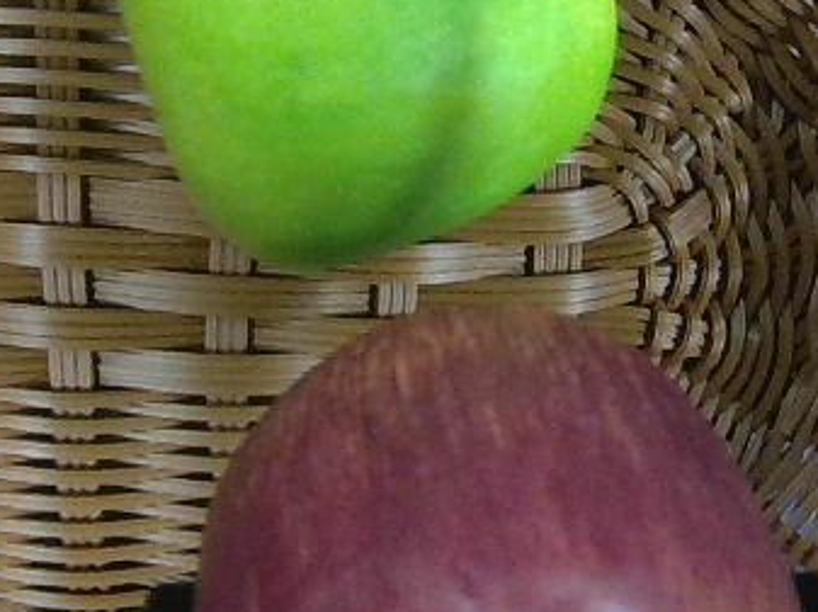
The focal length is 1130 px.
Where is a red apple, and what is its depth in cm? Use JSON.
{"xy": [496, 574], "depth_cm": 12.4}
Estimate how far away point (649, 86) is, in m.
0.236
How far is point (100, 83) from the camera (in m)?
0.219
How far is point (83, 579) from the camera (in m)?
0.236
